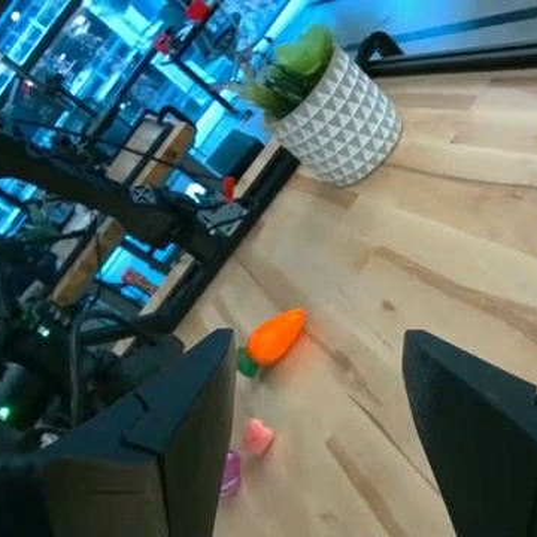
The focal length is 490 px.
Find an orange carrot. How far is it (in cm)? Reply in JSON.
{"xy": [276, 336], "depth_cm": 51.2}
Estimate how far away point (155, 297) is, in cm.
88.1
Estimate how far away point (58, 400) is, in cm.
38.6
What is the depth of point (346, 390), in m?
0.431
